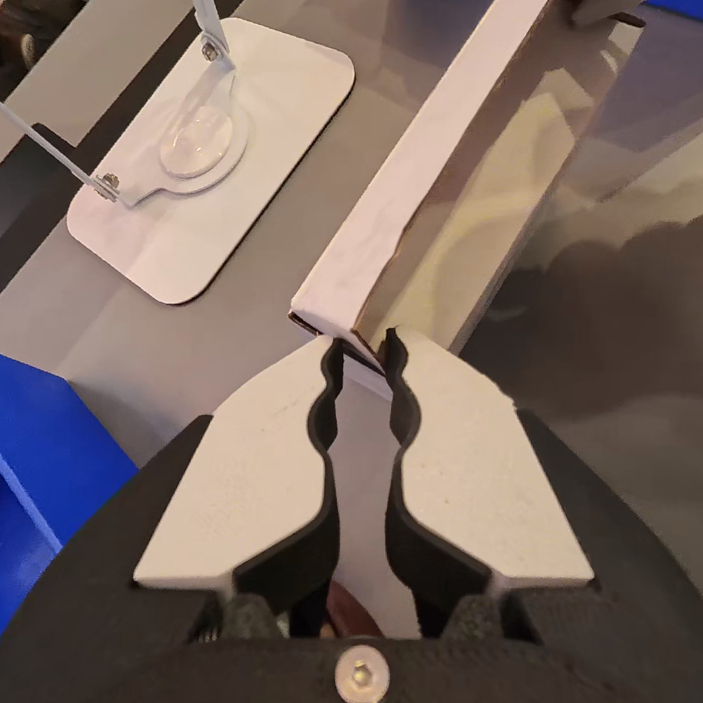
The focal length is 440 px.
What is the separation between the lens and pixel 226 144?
0.334 metres

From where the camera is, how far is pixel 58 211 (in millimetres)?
387

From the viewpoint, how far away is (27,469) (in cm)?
19.1

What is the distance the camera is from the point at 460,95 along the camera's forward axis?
0.137 metres

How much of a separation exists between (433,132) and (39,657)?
14.8cm

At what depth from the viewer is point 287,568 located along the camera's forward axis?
6.6 centimetres

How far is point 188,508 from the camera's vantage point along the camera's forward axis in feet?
0.237

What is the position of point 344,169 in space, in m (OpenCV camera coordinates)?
(-0.004, -0.124, 0.308)

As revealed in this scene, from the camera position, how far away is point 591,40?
15.8 centimetres

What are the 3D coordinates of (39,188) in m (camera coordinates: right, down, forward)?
(-0.275, -0.143, 0.405)

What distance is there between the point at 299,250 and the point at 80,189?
8.55 inches

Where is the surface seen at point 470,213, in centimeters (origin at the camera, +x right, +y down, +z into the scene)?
(4.1, -4.7, 15.1)

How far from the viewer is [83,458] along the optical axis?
0.787ft

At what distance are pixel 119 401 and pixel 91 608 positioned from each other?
0.277 meters

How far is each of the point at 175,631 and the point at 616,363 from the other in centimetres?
22.8

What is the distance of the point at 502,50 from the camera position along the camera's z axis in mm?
133
